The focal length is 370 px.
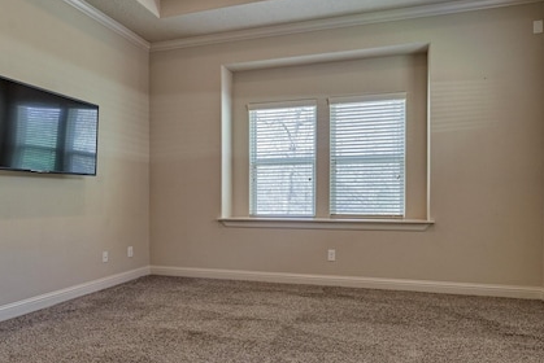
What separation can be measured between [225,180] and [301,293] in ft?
5.37

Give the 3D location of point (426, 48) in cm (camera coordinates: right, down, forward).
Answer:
(160, -137, 383)

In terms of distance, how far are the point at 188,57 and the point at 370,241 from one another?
3035mm

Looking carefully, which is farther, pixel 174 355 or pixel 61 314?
pixel 61 314

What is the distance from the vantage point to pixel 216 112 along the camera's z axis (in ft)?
14.7

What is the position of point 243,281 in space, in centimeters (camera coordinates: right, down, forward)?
(-32, 115, 416)

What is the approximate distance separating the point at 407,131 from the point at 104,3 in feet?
10.8

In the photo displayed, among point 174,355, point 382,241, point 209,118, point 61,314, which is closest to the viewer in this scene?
point 174,355

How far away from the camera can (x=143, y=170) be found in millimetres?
4610

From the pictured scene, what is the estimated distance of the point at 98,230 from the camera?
3.92 meters

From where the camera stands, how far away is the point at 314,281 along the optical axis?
4.01 m

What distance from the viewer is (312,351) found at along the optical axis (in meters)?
2.27

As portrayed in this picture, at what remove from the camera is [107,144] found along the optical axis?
4.07 meters

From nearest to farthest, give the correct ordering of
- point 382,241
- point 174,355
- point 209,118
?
1. point 174,355
2. point 382,241
3. point 209,118

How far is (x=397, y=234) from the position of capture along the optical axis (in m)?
3.76

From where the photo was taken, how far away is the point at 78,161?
11.7ft

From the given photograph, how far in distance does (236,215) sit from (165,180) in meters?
0.98

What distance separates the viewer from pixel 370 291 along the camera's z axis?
3.70 metres

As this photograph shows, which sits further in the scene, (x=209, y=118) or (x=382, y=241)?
(x=209, y=118)

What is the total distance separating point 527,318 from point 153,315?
302cm

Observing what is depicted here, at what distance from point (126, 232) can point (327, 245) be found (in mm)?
2298

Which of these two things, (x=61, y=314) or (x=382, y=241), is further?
(x=382, y=241)

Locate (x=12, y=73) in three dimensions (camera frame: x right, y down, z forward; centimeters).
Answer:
(-207, -86, 314)
